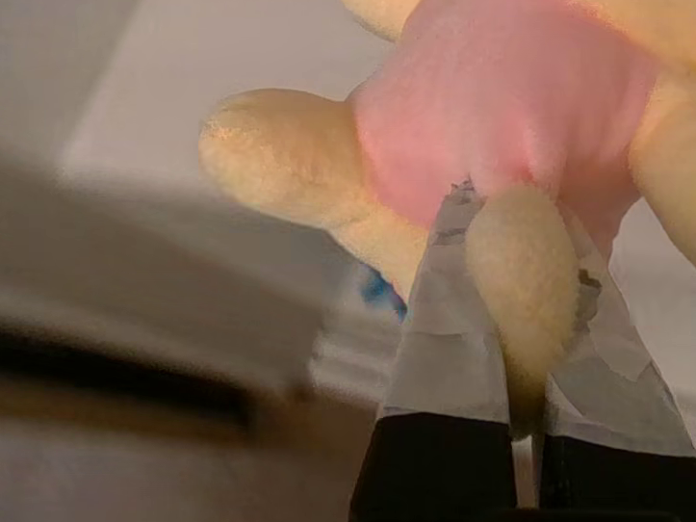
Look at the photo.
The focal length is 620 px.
Query: Estimate how far from the lens the spot at pixel (84, 98) is. (Unit: inches) Leave out the unit.
Result: 21.5
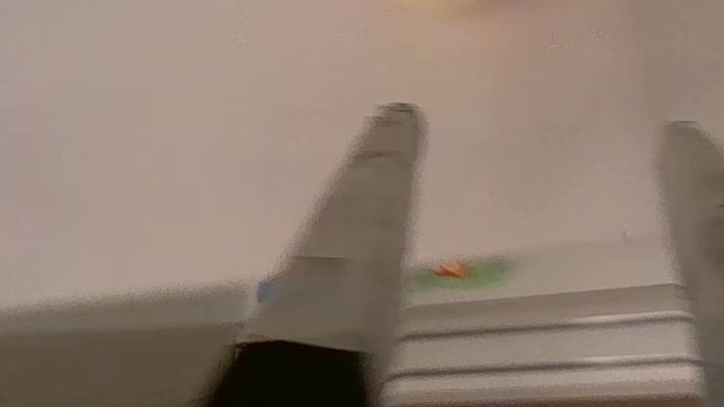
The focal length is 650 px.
Query: Estimate how far from the lens the spot at pixel (516, 142) is. (Unit: inches) Leave out the unit.
Result: 9.2
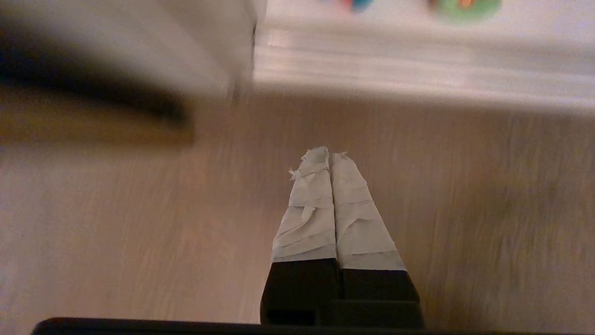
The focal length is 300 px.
Query: Estimate how far from the lens the spot at pixel (413, 129) is. (Unit: inches) Leave out the unit.
Result: 23.4
